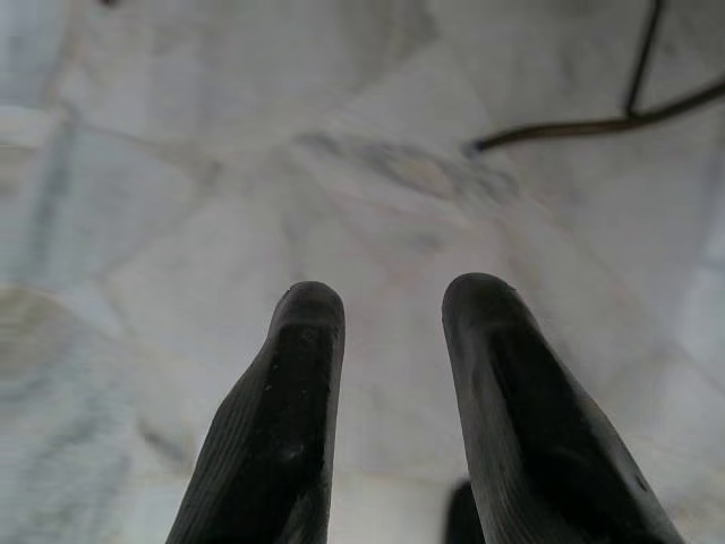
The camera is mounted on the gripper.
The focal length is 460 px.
Q: Report the depth value at the surface at <162, 319>. Measure in mm. Return JSON.
A: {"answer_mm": 769}
Q: Report the depth value at the surface at <497, 90>. Measure in mm. Return JSON.
A: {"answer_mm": 826}
Q: Report the depth value at the surface at <65, 166>. Measure in mm. Return JSON.
A: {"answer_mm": 867}
Q: Report the depth value at the surface at <221, 48>. Measure in mm. Return JSON.
A: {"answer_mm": 902}
Q: Report the depth value at the surface at <187, 245>. Measure in mm. Return JSON.
A: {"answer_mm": 799}
Q: Report the depth value at the surface at <452, 297>. Measure in mm. Return JSON.
A: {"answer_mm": 103}
Q: i need the depth for the surface at <612, 172>
Measure in mm. Return JSON.
A: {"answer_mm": 803}
